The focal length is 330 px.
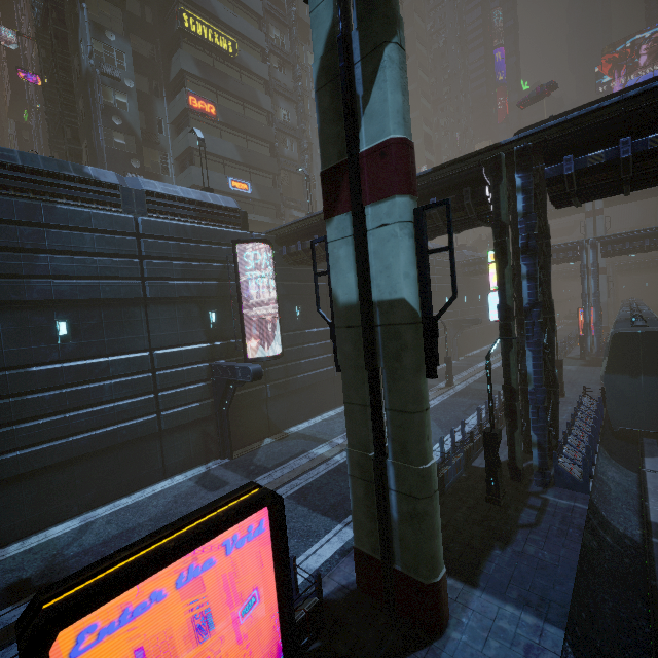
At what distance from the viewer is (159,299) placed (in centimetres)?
1521

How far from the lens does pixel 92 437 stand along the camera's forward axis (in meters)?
13.0

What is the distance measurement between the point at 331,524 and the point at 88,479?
9845 mm

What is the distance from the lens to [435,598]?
6.83 metres

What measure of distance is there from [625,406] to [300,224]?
18858mm

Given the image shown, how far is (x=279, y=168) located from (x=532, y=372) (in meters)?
31.3

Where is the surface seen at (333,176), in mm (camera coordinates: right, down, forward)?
(104, -3424, 7379)

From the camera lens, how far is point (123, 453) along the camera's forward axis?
1394 cm

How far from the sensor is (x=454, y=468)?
42.0 ft

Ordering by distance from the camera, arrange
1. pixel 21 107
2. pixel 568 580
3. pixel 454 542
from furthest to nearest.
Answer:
pixel 21 107 → pixel 454 542 → pixel 568 580

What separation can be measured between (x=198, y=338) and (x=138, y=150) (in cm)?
1802

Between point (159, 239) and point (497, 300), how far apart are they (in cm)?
1568

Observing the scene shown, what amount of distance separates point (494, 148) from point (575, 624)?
13.3 m

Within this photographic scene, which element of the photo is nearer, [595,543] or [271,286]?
[595,543]

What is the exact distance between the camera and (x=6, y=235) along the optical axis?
37.3 feet

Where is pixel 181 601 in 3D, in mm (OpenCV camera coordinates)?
(-3738, 6916, 8336)

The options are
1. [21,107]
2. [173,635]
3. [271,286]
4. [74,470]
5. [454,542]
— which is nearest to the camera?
[173,635]

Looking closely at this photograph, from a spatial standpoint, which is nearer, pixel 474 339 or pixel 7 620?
pixel 7 620

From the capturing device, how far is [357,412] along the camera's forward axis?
768 centimetres

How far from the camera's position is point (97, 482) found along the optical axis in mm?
13219

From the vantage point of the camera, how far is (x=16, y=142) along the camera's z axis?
3675 cm

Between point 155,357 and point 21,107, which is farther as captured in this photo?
point 21,107

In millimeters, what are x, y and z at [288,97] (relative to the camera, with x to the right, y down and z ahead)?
(-4417, -25215, 35781)
